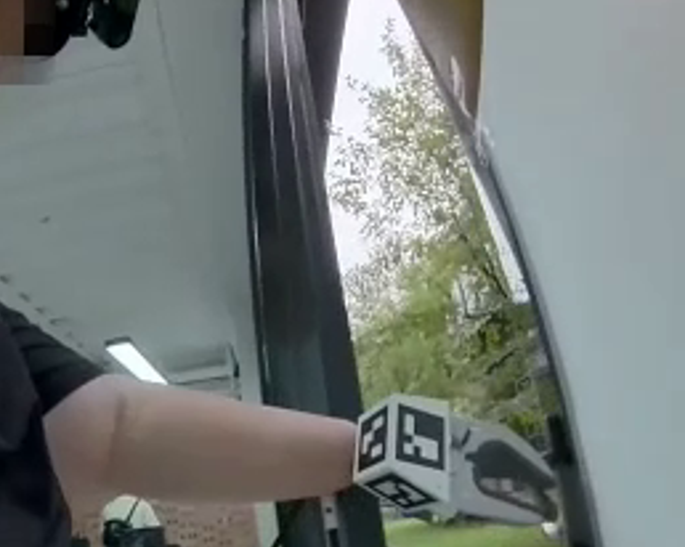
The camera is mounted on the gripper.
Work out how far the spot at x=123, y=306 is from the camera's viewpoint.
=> About 321.2 centimeters.
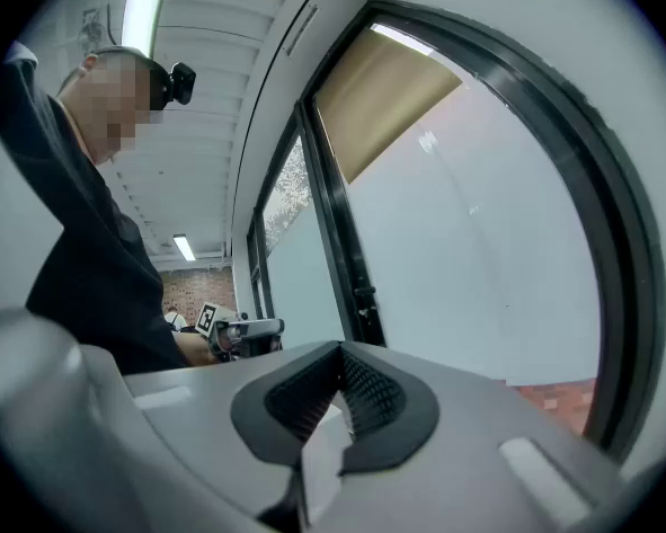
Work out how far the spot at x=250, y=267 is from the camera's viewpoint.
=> About 334.1 centimeters.
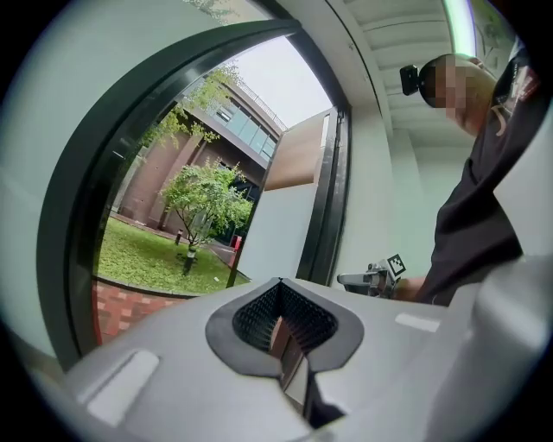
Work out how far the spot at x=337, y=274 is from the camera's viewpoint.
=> About 64.8 centimeters.
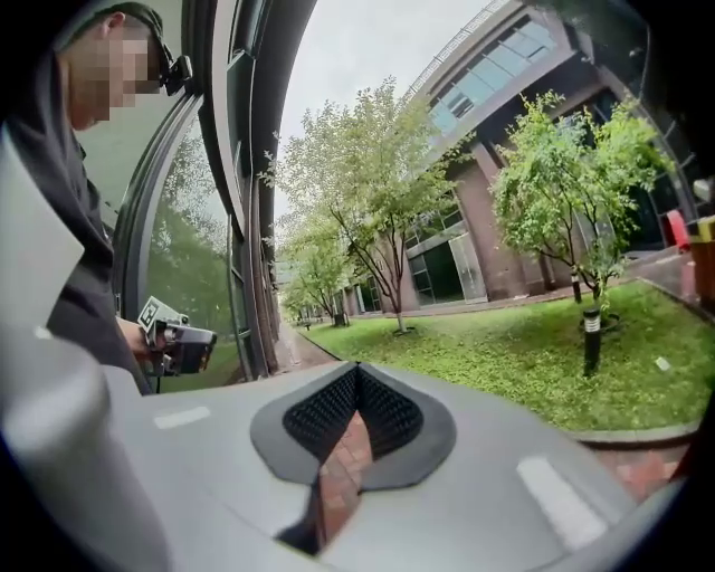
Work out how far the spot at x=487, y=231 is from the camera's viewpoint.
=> About 484.9 centimeters.
